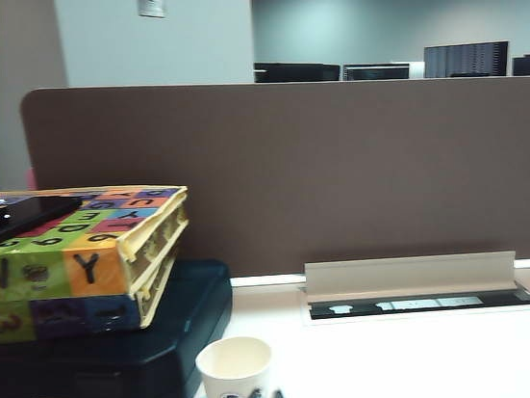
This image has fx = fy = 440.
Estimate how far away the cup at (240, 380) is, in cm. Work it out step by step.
Real span ≈ 6.3 cm
Edge pixels: (205, 391), (269, 372)
Span in the image = √((269 - 205)² + (391 - 372)²) = 67 px
Distance from the camera = focal length × real span / span in the image = 440 × 6.3 / 67 = 41.4 cm
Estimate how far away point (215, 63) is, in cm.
222.1
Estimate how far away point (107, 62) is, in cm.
182.1
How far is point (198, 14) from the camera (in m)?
2.100
